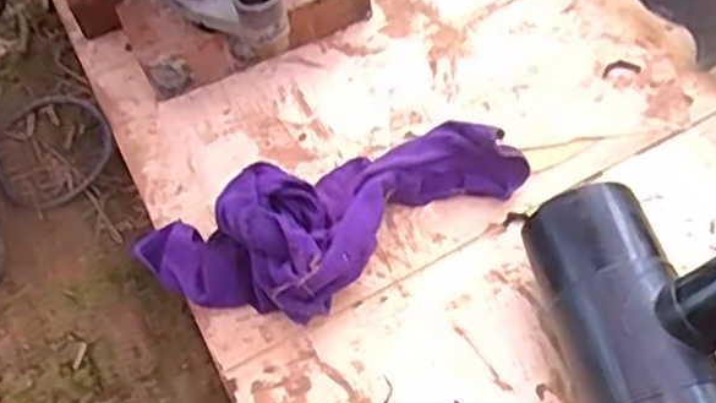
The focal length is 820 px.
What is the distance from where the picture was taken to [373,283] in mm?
669

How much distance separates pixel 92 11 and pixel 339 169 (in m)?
0.323

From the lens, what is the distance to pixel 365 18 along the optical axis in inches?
33.06

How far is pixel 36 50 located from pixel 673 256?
0.684 m

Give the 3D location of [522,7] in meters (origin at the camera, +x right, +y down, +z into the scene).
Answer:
(0.160, -0.189, 0.809)

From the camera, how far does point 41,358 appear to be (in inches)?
27.49

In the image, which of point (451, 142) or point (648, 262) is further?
point (451, 142)

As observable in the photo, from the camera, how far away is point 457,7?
2.696 feet

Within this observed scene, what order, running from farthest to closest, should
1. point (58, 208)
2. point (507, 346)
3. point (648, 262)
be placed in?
1. point (58, 208)
2. point (507, 346)
3. point (648, 262)

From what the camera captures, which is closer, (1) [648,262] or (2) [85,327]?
(1) [648,262]

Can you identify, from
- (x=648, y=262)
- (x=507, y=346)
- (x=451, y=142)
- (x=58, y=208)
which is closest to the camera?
(x=648, y=262)

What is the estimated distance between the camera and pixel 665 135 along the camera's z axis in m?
0.705

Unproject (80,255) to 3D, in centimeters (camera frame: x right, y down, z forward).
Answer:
(-26.0, 5.1, 77.0)

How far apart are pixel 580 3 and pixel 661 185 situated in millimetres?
215

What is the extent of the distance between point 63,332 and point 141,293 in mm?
73

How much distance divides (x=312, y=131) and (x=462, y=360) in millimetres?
263

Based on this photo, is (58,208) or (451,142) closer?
(451,142)

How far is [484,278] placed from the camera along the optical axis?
2.154 feet

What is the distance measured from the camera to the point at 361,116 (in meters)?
0.764

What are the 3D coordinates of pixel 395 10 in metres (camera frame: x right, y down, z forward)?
(0.039, -0.193, 0.840)

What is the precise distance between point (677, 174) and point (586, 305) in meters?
0.200

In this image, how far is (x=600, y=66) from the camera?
0.752m

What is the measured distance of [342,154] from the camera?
74.7 cm
